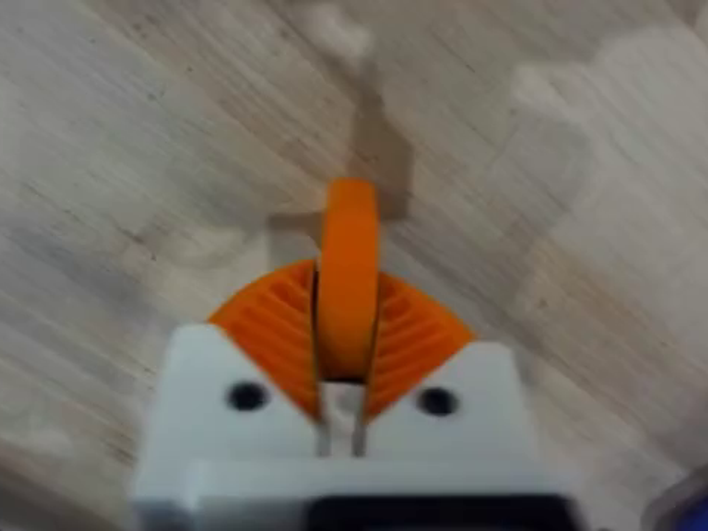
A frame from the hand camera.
Input: Give the depth of the point at (239,469) relative to the camera. Use mm.
Output: 111 millimeters from the camera.
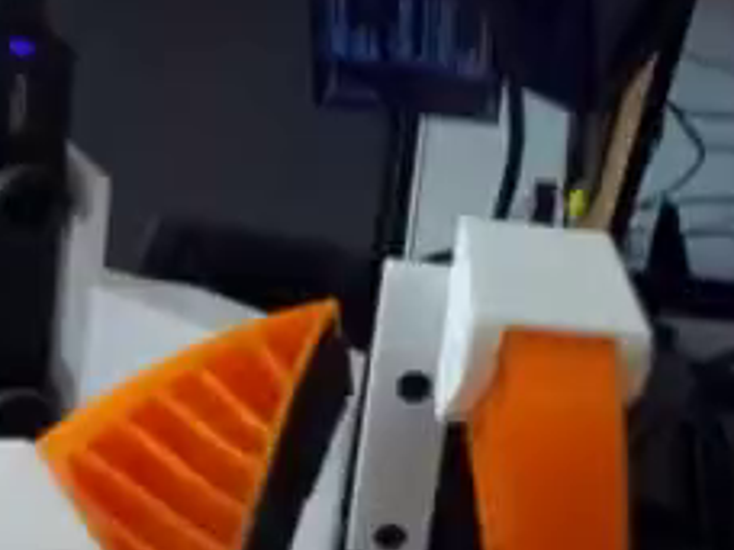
Input: Give the depth of the point at (175,139) relative to the camera. Use mm.
Output: 2838 millimeters from the camera.
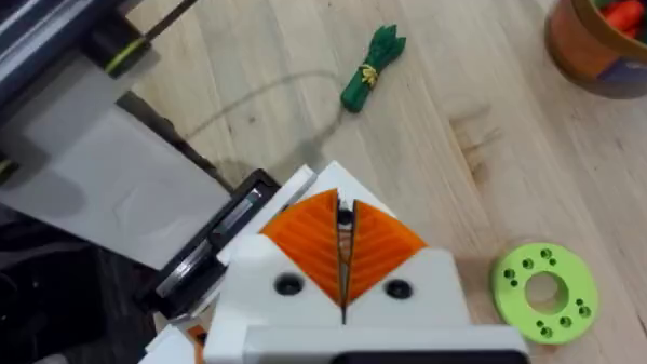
Input: Give the depth of the point at (604,51) relative to the camera. Use mm.
Output: 333 millimeters from the camera.
